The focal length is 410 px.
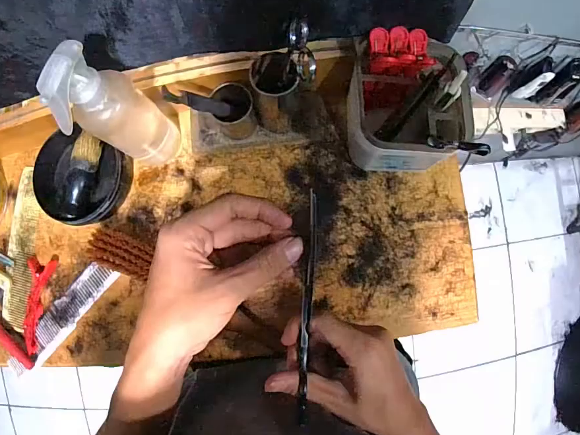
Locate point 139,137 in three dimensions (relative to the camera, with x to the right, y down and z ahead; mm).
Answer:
(-132, -73, 339)

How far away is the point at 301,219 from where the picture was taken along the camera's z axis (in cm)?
38.4

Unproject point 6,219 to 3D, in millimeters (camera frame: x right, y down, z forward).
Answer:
(-322, -4, 382)

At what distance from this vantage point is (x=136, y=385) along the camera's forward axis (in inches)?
9.24

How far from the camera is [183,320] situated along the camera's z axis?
234mm

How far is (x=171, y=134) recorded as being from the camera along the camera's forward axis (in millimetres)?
375

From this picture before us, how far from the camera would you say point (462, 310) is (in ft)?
1.221

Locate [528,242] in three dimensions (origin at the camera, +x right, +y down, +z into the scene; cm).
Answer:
(86.7, 7.1, 128.4)

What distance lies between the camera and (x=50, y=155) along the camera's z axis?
1.147ft

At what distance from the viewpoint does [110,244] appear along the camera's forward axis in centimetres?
34.5

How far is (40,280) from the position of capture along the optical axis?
362 mm

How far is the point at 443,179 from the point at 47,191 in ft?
1.290

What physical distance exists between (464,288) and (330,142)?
7.69 inches

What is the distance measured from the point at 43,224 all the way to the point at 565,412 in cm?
175.7

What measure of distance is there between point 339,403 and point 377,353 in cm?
4.7

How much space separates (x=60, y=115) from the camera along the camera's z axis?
21.7cm
